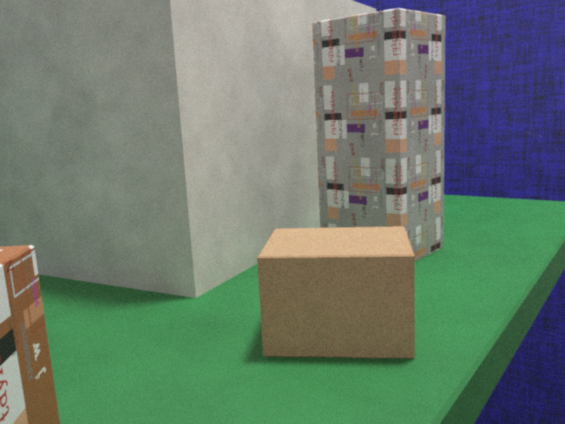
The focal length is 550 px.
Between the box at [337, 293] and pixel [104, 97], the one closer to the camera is the box at [337, 293].
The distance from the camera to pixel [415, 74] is 15.2 in.
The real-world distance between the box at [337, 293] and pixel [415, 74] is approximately 7.6 in.
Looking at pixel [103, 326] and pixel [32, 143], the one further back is pixel [32, 143].
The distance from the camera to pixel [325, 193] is 16.9 in.
